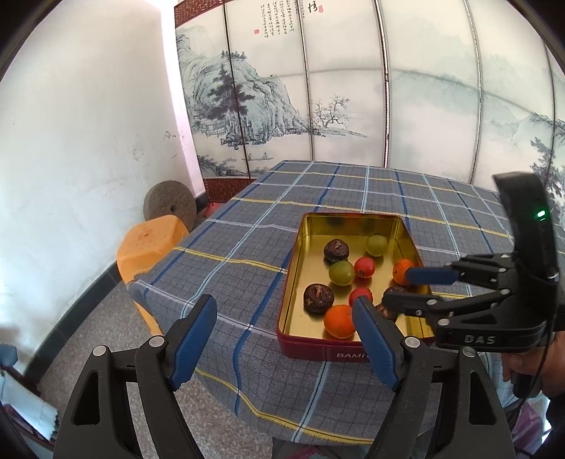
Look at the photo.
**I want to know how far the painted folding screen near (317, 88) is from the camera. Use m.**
1.006 metres

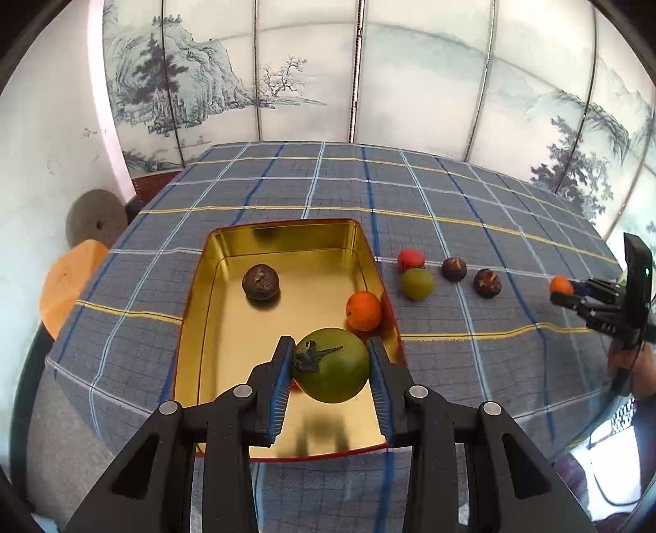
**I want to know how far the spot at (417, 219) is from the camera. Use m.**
0.382 metres

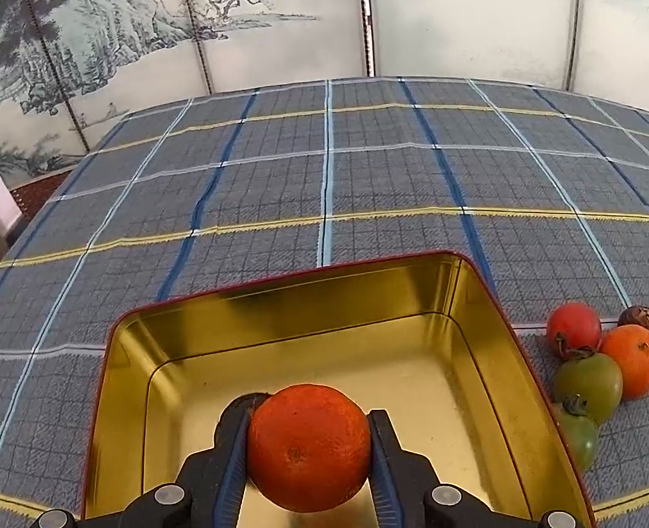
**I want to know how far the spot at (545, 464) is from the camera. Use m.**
0.119 metres

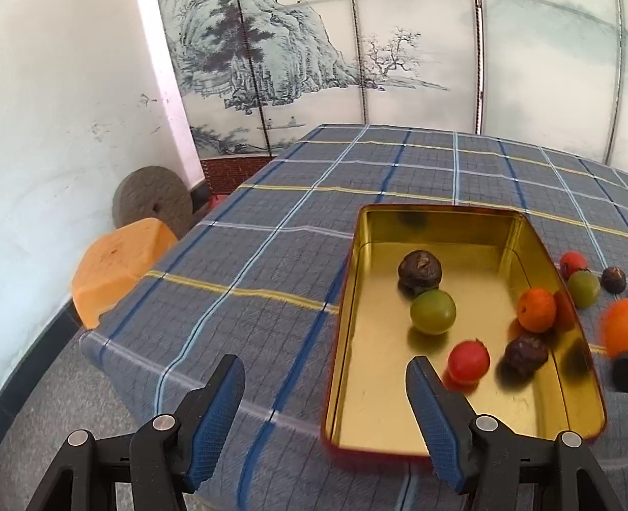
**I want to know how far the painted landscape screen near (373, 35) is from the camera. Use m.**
0.946 metres

